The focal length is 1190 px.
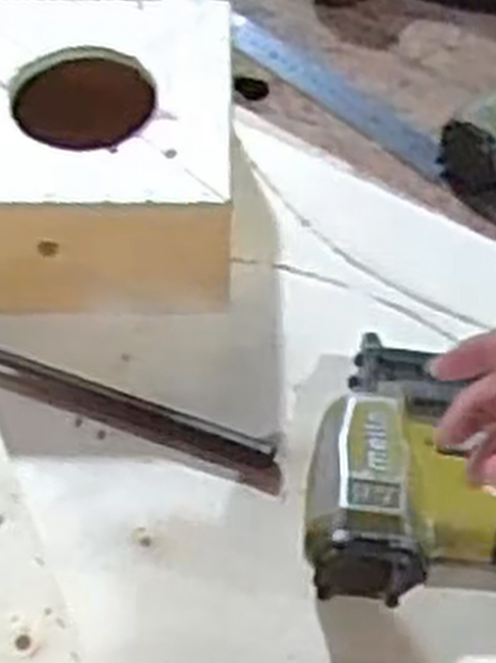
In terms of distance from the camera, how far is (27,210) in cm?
64.8

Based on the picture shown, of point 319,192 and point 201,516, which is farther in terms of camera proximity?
point 319,192

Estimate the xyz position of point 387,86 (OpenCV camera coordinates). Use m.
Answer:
(0.100, -0.173, 0.877)

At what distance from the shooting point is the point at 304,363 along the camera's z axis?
689 mm

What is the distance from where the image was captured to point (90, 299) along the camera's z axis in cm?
70.5

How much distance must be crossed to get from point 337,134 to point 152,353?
23.5cm

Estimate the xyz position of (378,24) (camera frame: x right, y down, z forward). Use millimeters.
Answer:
(97, -226, 916)

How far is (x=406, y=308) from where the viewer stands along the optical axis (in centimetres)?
72.4

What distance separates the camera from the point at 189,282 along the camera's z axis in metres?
0.697

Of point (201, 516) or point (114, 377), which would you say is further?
point (114, 377)

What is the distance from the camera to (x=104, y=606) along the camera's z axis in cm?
59.9

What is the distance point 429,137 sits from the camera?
2.749 feet

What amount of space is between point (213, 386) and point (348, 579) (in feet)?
0.497

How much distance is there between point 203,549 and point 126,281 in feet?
0.547

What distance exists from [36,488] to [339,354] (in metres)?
0.189

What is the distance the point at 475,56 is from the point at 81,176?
1.246 feet

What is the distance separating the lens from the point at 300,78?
88.7cm

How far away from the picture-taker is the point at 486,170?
799 mm

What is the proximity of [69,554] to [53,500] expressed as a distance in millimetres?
33

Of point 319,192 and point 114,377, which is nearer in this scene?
point 114,377

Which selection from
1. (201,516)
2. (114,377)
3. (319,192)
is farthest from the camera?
(319,192)

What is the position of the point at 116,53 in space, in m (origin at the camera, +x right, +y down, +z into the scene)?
(-0.076, -0.159, 0.710)

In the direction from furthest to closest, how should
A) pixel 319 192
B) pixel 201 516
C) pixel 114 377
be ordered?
pixel 319 192, pixel 114 377, pixel 201 516
